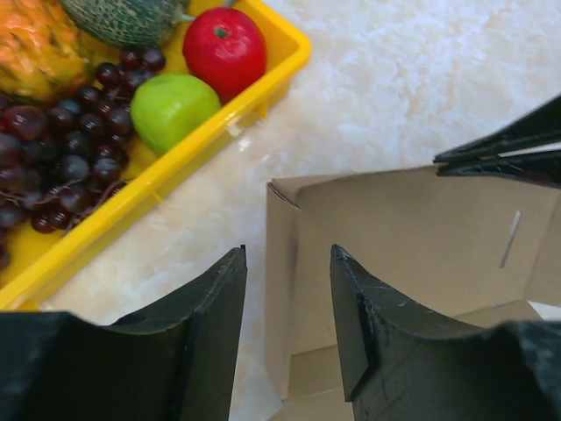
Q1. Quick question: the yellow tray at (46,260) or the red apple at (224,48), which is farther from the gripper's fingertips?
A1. The red apple

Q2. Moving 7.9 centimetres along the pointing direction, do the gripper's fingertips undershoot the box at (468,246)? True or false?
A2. False

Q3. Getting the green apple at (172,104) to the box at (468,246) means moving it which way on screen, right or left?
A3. Right

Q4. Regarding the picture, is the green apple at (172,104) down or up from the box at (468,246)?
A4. Up

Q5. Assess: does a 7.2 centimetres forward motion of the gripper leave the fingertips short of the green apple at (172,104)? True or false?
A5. True

